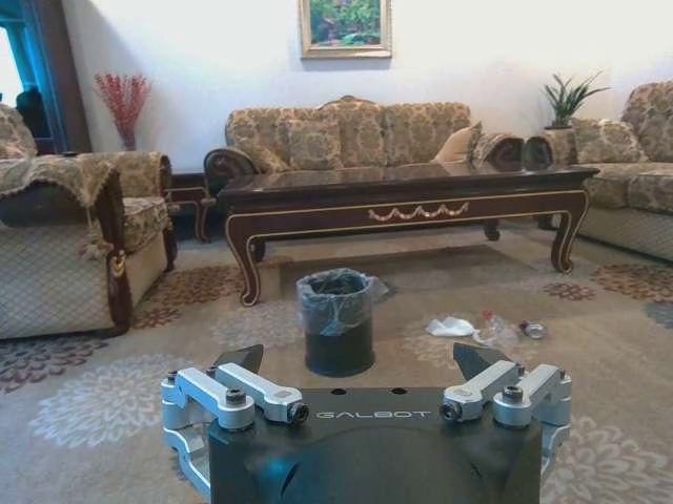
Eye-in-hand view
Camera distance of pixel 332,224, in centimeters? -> 178.3
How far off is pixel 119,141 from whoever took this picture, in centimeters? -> 346.9
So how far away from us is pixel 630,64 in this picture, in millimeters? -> 3778
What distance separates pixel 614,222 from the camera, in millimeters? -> 2318
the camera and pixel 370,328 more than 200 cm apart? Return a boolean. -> false
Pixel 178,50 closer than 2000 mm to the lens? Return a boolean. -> false
